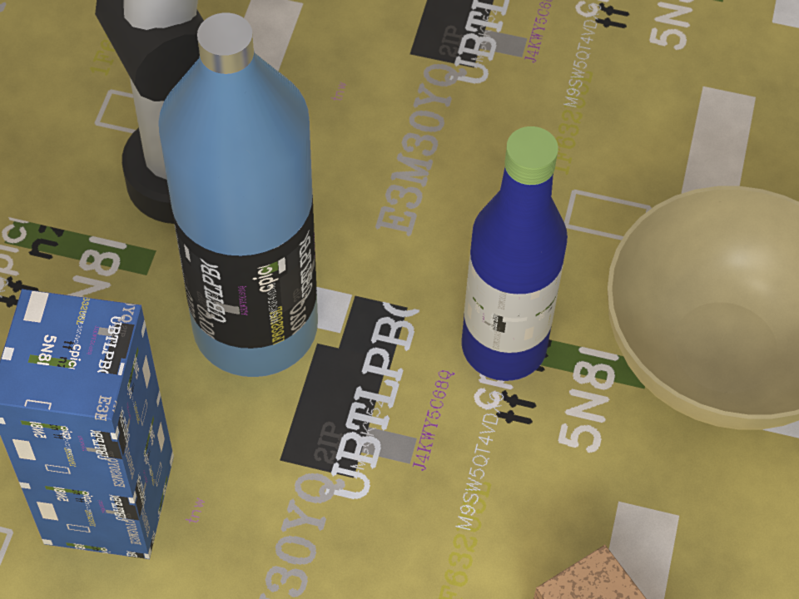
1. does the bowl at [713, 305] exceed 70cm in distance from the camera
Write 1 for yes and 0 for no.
1
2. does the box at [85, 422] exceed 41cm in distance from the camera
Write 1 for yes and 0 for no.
1
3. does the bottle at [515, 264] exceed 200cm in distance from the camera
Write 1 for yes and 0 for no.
0
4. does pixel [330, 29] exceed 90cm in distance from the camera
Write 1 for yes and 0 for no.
1
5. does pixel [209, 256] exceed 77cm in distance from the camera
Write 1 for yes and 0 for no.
1
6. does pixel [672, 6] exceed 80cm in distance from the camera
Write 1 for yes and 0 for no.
1
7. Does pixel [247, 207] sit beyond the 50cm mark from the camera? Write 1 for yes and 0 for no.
1
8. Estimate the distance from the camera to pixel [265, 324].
From the look of it, pixel [265, 324] is 112.5cm from the camera.
